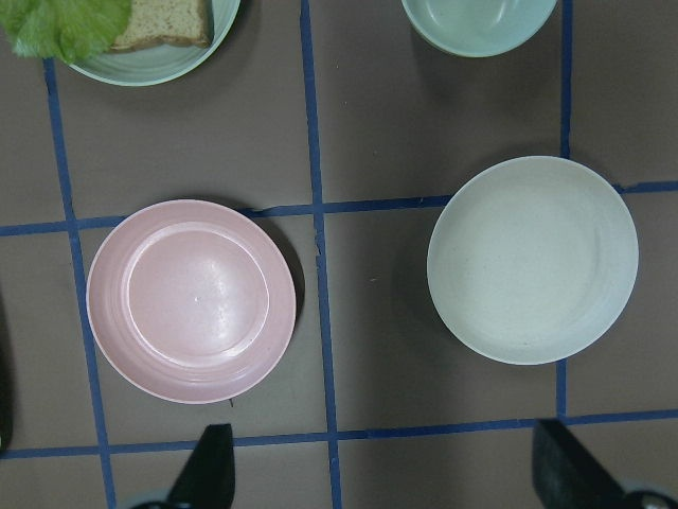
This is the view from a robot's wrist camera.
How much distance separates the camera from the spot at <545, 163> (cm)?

45 centimetres.

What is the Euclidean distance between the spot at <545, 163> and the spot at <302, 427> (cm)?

36 centimetres.

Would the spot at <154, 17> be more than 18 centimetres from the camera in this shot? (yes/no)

Yes.

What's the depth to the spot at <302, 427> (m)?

0.52 metres.

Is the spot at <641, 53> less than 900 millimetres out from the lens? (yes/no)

Yes.

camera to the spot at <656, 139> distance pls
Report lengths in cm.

47 centimetres.

